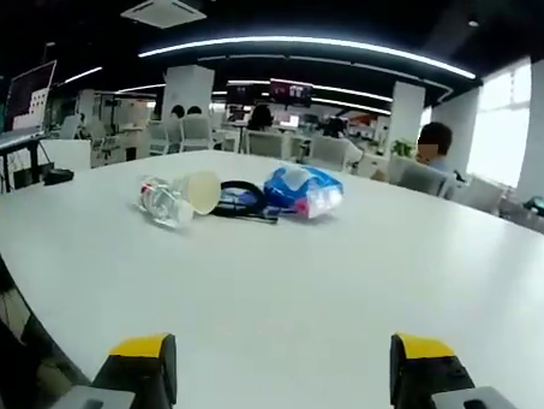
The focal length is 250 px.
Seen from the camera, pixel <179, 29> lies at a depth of 3.68 m.
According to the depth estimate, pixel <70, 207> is 0.40 m from the camera.
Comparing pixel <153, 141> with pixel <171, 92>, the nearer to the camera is pixel <153, 141>.
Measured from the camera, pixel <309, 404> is 0.13 m away.
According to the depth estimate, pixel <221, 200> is 0.49 m from the camera.
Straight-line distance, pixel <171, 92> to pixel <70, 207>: 5.31 m.
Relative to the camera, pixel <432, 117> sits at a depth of 5.12 m.
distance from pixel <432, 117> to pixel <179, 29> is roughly 5.90 m
